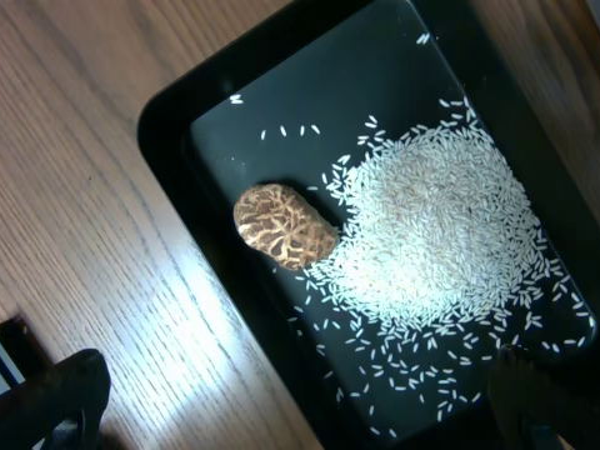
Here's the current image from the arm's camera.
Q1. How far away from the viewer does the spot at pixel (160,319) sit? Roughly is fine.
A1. 28 cm.

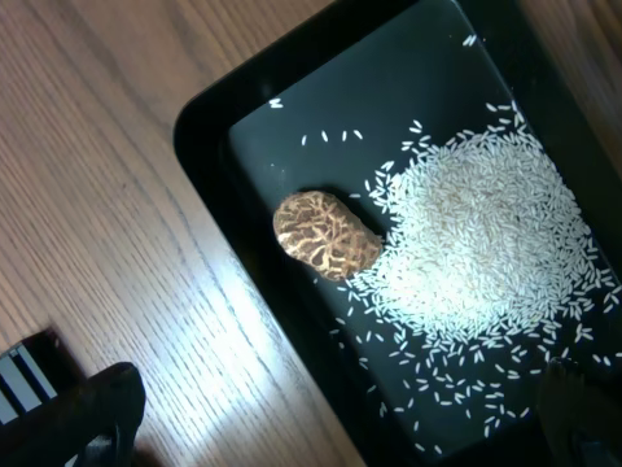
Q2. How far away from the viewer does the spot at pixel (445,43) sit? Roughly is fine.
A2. 24 cm.

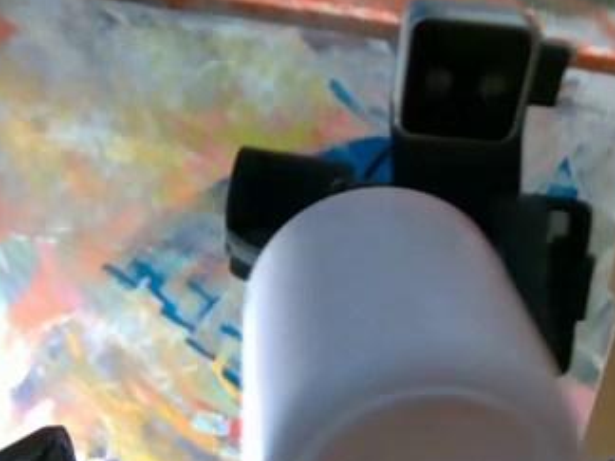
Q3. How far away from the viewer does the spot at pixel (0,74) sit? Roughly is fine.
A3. 102 cm.

